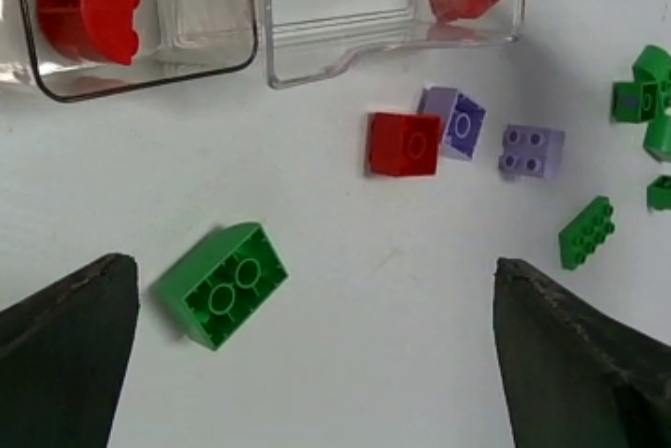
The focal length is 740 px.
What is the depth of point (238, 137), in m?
0.33
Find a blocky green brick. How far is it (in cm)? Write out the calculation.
Location: (225, 278)
Endpoints: (179, 321), (268, 244)
Size in the image = sqrt((268 - 179)^2 + (321 - 244)^2) = 118 px
Real size ≈ 5.0 cm
Distance = focal length * real size / size in the image = 740 * 5.0 / 118 = 31.4 cm
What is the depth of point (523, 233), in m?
0.51
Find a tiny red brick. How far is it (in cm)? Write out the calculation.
Location: (403, 141)
Endpoints: (368, 143), (439, 146)
Size in the image = sqrt((439 - 368)^2 + (146 - 143)^2) = 71 px
Real size ≈ 3.9 cm
Distance = focal length * real size / size in the image = 740 * 3.9 / 71 = 40.6 cm
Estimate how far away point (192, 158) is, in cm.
31.1
